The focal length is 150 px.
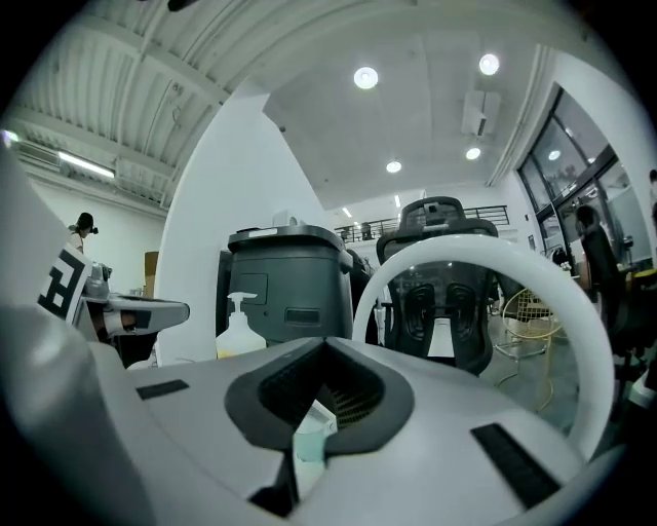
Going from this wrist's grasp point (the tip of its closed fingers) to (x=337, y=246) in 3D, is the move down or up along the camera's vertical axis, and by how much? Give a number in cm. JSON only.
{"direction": "up", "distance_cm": 11.2}

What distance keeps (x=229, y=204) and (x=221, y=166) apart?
19.8 centimetres

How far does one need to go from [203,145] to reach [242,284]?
67.8 cm

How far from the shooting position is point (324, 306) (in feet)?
1.74

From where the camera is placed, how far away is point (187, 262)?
0.47 metres

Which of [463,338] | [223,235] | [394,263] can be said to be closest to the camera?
[394,263]

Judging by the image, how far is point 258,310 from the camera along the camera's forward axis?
553mm

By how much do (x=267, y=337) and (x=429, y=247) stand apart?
59.7 cm

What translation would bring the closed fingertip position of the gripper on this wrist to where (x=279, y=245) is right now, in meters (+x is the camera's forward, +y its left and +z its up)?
(0.478, 0.184, 0.115)

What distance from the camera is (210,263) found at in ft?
1.85

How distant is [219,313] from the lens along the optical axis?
59.7 centimetres

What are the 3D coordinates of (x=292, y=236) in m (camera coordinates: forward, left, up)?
(0.535, 0.130, 0.085)

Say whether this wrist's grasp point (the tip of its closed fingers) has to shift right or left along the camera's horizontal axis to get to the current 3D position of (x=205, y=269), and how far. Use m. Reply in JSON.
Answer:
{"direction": "left", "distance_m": 0.500}

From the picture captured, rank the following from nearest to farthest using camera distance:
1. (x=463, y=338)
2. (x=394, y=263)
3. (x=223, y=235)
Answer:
(x=394, y=263) < (x=463, y=338) < (x=223, y=235)

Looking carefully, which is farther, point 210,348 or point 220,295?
point 220,295

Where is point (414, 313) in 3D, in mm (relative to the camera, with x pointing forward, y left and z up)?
(629, -387, -240)

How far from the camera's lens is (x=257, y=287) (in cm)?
57.5

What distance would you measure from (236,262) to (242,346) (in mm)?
512

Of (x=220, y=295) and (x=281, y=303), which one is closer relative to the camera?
(x=281, y=303)

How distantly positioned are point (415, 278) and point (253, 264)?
0.69 meters

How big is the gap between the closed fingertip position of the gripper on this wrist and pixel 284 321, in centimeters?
47.3

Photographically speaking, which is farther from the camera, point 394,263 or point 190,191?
point 190,191

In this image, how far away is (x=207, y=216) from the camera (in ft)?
1.82

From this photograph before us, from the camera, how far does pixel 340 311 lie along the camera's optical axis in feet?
1.83

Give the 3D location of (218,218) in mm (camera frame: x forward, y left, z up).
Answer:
(600, 499, 193)

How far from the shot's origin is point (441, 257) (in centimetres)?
8.1

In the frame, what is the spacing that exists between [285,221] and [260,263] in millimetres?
1598
